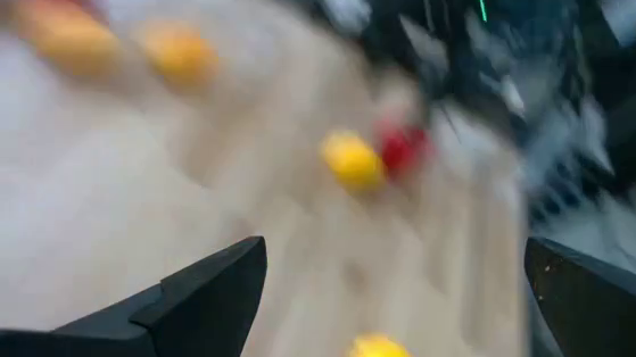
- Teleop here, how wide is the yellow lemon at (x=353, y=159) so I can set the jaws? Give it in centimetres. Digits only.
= 6.2
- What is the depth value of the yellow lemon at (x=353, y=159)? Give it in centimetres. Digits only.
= 46.6
